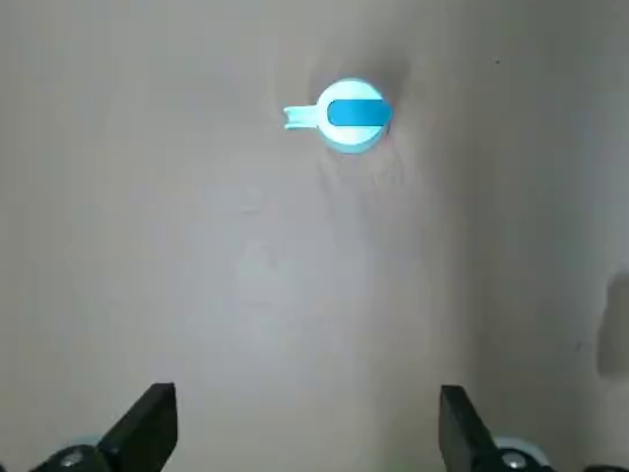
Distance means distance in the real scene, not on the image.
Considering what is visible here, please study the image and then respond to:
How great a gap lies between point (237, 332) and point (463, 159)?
0.39 m

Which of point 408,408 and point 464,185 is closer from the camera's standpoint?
point 464,185

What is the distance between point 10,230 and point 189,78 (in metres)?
0.33

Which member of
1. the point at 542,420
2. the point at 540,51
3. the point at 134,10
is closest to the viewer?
the point at 540,51

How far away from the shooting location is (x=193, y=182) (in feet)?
1.98

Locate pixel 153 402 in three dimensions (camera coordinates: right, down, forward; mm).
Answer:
(-45, 47, 127)

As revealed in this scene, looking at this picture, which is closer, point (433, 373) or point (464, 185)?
point (464, 185)

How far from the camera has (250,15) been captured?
0.56m

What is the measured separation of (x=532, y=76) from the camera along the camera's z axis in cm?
54.1

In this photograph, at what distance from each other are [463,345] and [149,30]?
0.58m

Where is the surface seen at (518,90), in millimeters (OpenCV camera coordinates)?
(253, -180, 546)

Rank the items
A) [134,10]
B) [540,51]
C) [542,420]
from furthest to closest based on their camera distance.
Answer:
[542,420] → [134,10] → [540,51]

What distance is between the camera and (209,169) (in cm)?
59.9

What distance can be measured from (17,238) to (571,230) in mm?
755

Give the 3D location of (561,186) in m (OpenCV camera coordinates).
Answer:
(0.317, -0.063, 0.561)

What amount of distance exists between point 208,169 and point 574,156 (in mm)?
470

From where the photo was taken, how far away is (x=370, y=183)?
58.3 cm

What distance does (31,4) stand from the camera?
58.2cm

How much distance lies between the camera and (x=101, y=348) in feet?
2.17

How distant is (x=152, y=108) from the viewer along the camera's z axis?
1.942 ft

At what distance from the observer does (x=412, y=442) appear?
2.113 feet

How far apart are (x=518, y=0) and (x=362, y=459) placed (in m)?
0.65

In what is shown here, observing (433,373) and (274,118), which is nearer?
(274,118)
